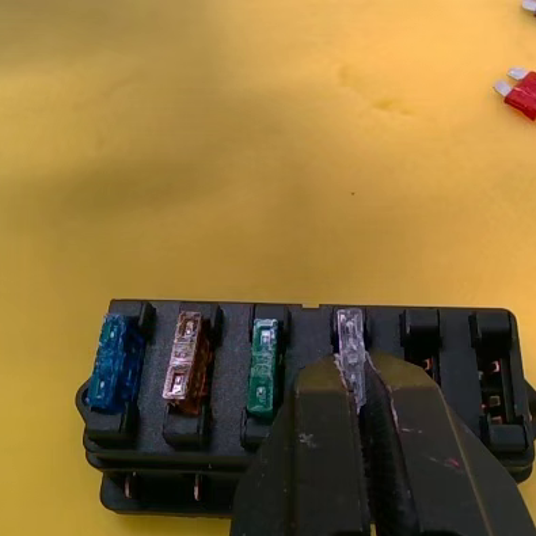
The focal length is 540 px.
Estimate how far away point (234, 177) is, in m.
0.168
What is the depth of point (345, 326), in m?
0.108
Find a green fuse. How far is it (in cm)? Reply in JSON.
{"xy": [265, 338], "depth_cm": 11.7}
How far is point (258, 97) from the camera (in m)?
0.182
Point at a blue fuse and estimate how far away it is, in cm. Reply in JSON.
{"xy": [113, 386], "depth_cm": 11.3}
